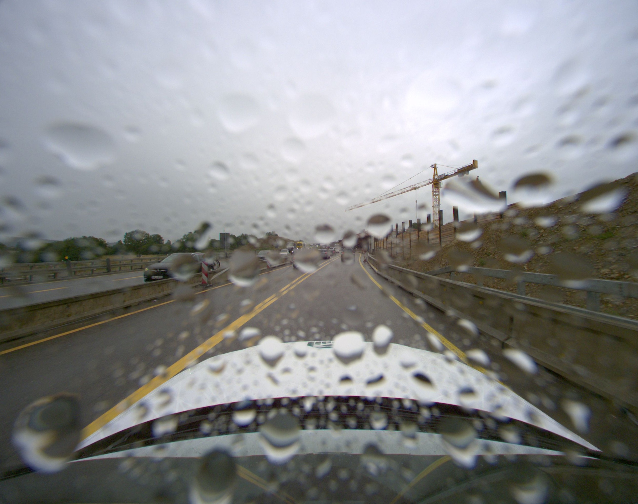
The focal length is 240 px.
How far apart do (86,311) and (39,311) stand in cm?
99

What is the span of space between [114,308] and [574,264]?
526 inches

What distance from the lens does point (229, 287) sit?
11090mm

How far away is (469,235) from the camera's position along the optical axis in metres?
17.3

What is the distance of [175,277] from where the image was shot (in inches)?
384

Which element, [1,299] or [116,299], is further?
[1,299]

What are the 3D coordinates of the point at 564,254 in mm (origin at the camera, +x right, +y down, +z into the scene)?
(8110, 129, 8037)

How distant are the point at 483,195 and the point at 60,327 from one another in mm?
54482

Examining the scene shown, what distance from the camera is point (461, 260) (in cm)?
1350

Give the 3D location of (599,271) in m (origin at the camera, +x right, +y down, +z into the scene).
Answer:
(7.53, 0.56, 6.52)

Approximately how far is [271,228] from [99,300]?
14.4m

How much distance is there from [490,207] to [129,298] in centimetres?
4981

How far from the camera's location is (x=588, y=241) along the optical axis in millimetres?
7803

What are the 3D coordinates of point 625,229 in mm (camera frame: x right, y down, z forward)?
(9200, -639, 7268)

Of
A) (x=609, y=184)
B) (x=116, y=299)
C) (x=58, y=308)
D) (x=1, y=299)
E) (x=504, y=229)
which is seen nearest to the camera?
(x=58, y=308)

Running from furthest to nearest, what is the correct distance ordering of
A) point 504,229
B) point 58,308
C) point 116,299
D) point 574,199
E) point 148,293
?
point 504,229, point 574,199, point 148,293, point 116,299, point 58,308

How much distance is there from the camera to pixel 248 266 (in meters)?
16.2

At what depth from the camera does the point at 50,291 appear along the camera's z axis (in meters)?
10.4

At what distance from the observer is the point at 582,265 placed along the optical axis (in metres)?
7.02

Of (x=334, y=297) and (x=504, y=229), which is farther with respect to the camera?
(x=504, y=229)

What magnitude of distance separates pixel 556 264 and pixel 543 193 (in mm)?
11999

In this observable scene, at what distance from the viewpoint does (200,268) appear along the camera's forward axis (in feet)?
35.8
